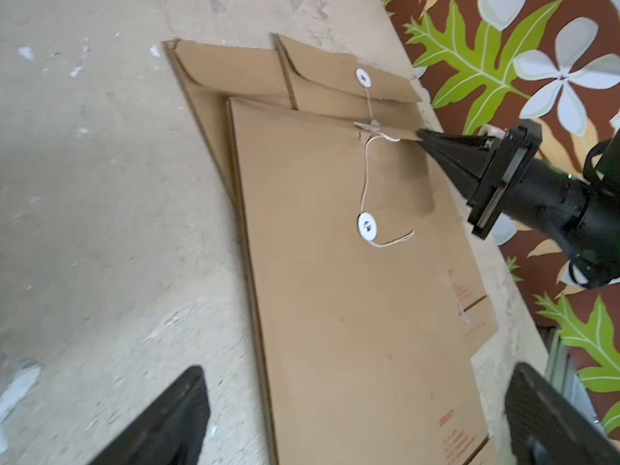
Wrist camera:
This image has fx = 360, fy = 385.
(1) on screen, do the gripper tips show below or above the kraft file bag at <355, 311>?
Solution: below
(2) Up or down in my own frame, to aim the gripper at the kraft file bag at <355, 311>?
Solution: down
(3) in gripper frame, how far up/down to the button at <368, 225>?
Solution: down 4.1 inches
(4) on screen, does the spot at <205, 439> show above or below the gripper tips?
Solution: below
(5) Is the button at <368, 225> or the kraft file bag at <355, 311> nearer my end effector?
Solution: kraft file bag
